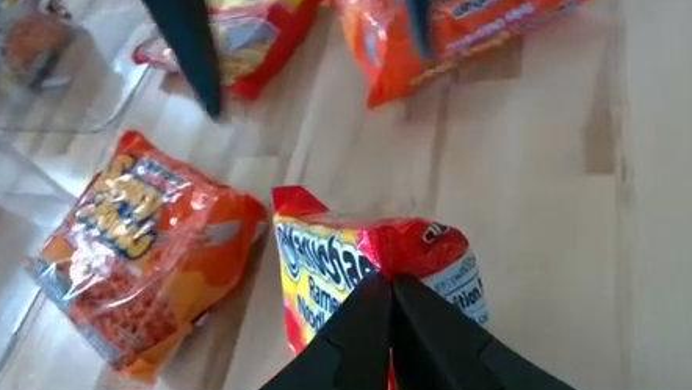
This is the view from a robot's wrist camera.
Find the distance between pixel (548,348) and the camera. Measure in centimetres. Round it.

about 20 centimetres

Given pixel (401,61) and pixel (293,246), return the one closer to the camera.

pixel (293,246)

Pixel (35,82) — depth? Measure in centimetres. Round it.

about 50 centimetres

